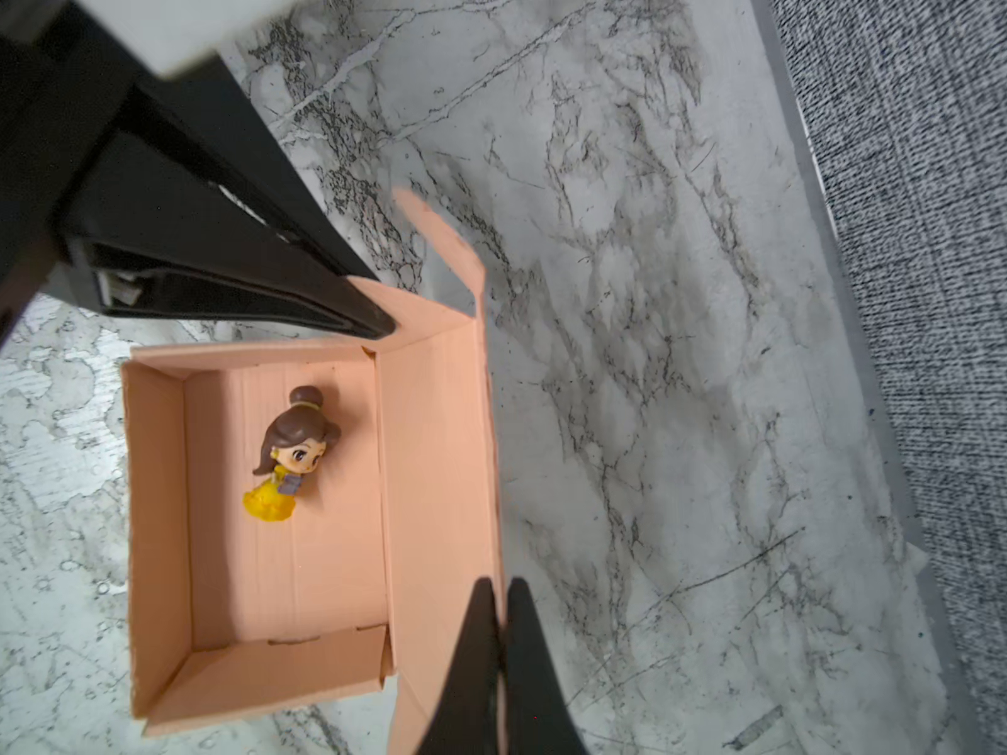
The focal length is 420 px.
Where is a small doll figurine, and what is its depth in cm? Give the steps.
Location: (303, 433)
Edges: (264, 439), (313, 470)
Apparent span = √((313 − 264)² + (470 − 439)²) = 58 px
True span ≈ 2.5 cm
Depth = focal length × true span ÷ apparent span = 420 × 2.5 ÷ 58 = 18.1 cm
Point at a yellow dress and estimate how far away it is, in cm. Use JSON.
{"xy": [265, 501], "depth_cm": 19.4}
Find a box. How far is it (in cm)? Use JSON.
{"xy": [277, 617], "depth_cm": 21.4}
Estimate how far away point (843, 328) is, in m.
0.30
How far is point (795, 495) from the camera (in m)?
0.29
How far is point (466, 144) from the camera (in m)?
0.26
